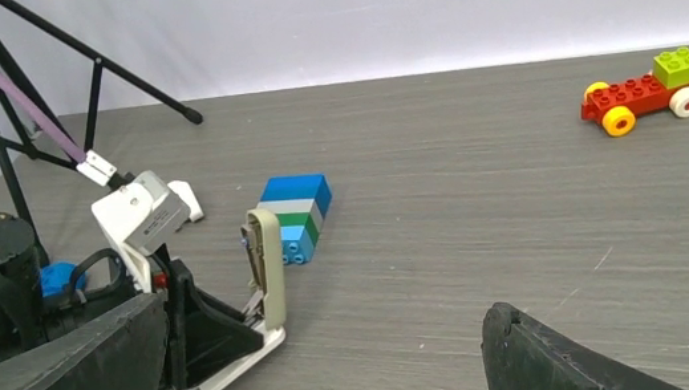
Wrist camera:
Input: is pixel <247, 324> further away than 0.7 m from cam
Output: No
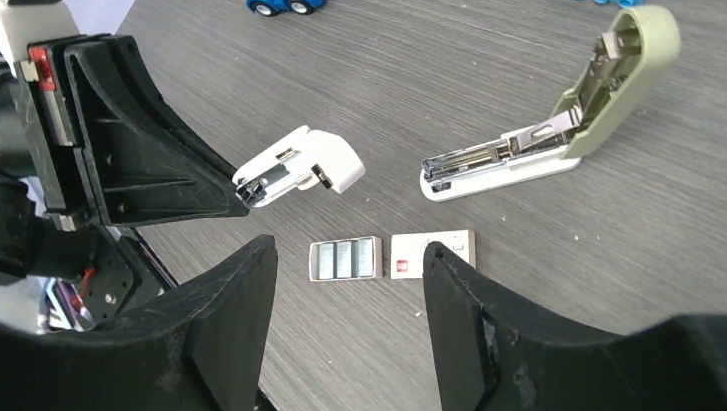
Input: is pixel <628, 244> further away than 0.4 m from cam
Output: No
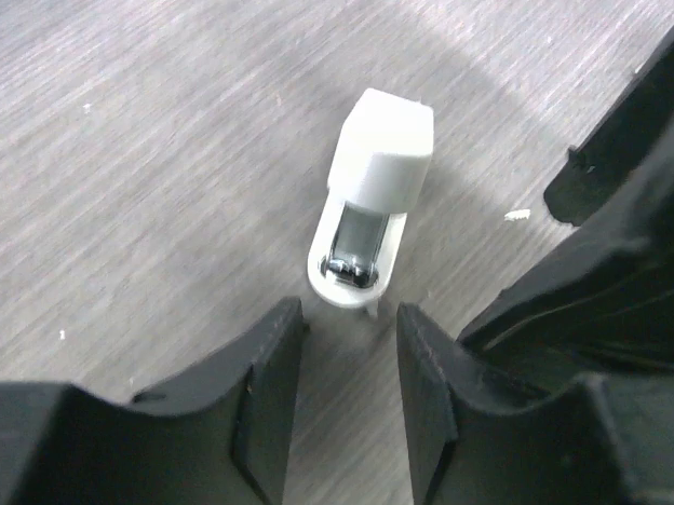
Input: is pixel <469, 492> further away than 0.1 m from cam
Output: No
